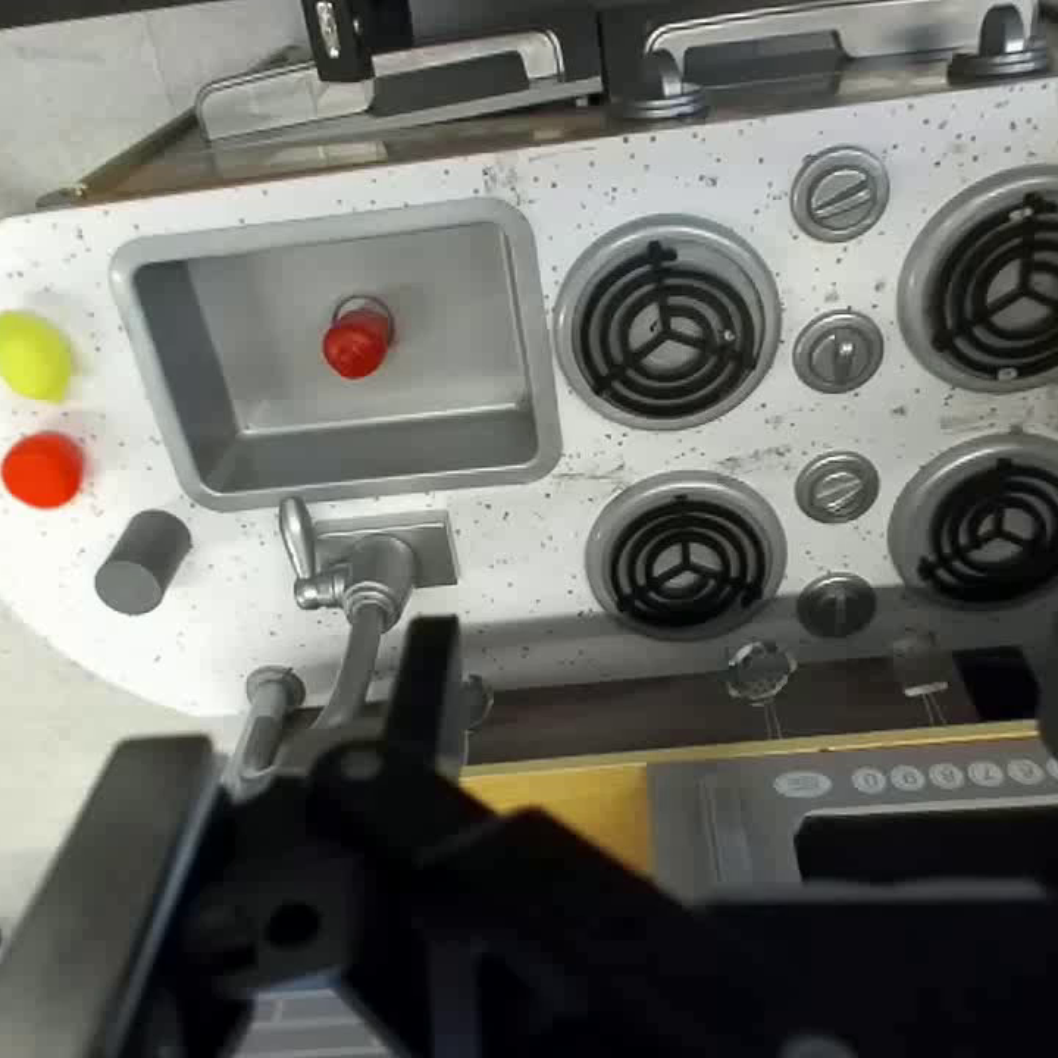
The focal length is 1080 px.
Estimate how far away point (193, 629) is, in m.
0.754
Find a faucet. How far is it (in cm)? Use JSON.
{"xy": [376, 581], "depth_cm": 65.8}
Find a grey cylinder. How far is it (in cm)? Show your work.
Location: (141, 562)
Edge pixels: (114, 609), (174, 516)
Apparent span = sqrt((174 - 114)**2 + (609 - 516)**2) = 111 px
Actual span ~ 7.2 cm
Distance from the camera = focal length * actual span / apparent span = 1080 * 7.2 / 111 = 70.1 cm
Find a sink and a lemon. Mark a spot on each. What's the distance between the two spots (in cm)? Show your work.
Sink: pixel (531, 354), depth ~ 64.6 cm
Lemon: pixel (33, 354), depth ~ 62.2 cm
Gap in the image plane ~ 28.6 cm
Depth gap = 64.6 - 62.2 = 2.4 cm
Total distance = sqrt(gap in the image plane**2 + depth gap**2) = sqrt(28.6**2 + 2.4**2) = 28.7 cm
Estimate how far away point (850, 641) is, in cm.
74.6
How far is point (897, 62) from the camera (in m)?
0.648
